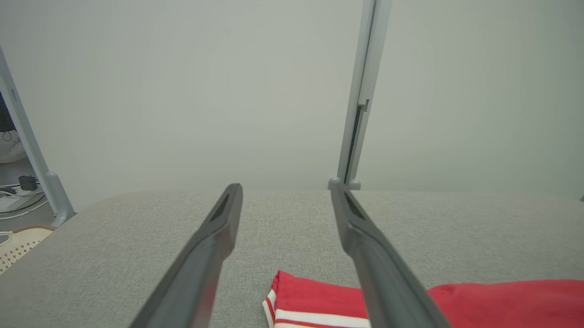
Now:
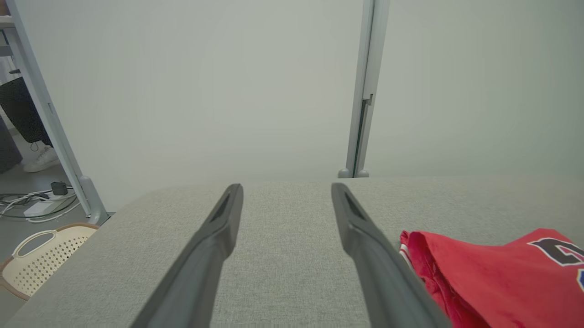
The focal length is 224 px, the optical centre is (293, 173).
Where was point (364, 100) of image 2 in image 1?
[359, 105]
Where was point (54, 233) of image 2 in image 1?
[11, 235]
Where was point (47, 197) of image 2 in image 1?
[14, 192]
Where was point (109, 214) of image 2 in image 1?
[74, 215]
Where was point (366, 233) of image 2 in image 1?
on the gripper
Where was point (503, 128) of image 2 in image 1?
[501, 143]
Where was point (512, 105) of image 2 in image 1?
[512, 119]
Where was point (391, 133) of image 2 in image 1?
[386, 142]
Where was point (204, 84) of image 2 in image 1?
[186, 79]
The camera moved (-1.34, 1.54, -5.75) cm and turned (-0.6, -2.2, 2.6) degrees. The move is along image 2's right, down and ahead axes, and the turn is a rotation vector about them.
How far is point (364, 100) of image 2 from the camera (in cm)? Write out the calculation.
Same point in image 1: (359, 105)
Lens distortion: small
With the camera's turn undone = (359, 105) rotated by (0.6, 2.2, -2.6) degrees = (365, 98)
Shift in y = 98 - 100 = -2 px, too small to triangulate
Depth ≈ 72.7 cm
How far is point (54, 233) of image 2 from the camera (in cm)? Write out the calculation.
Same point in image 1: (11, 235)
Lens distortion: too large to triangulate
Depth ≈ 66.0 cm
